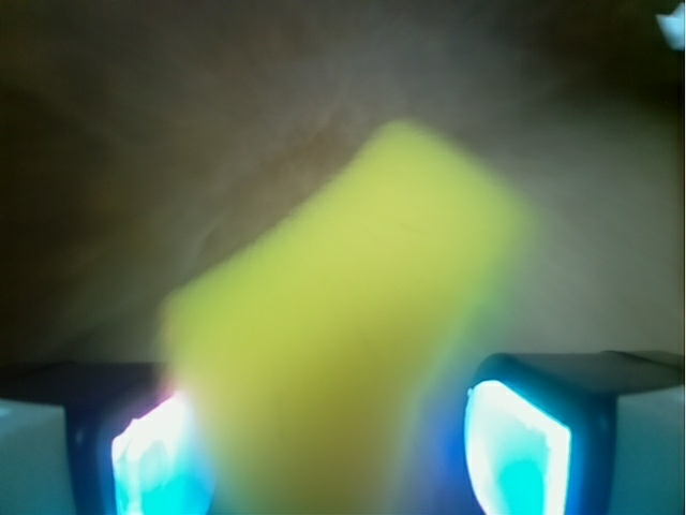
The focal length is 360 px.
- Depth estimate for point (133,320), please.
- 3.5in
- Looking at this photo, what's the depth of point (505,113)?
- 3.6in
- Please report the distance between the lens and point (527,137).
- 3.6in
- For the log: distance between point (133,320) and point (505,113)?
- 4.4in
